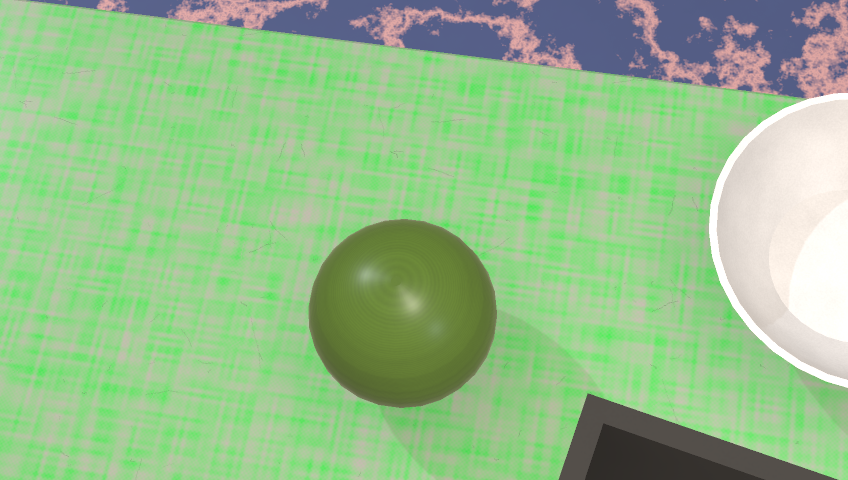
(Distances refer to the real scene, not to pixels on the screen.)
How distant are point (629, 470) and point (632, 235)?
7.11 inches

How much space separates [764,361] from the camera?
51.0cm

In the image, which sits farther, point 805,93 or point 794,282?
point 805,93

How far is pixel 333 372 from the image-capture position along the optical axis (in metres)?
0.473

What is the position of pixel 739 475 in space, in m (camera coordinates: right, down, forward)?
(0.083, 0.062, 0.329)

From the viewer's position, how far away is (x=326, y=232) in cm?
54.1

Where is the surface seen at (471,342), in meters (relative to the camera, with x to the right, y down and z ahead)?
(0.017, 0.038, 0.463)

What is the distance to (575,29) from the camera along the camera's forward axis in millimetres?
1328

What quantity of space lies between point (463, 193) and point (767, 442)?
0.532 feet

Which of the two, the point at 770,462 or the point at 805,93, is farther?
the point at 805,93

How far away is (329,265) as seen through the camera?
0.472m

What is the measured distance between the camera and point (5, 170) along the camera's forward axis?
56.0cm

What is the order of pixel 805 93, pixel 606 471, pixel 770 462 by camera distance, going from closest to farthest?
pixel 770 462 < pixel 606 471 < pixel 805 93

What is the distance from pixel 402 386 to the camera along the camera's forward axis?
0.461 m

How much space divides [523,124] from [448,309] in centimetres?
13.1

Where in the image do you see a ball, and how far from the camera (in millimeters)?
(402, 313), 450 millimeters

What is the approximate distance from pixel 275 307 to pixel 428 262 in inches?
3.85

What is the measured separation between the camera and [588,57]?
1.315 meters
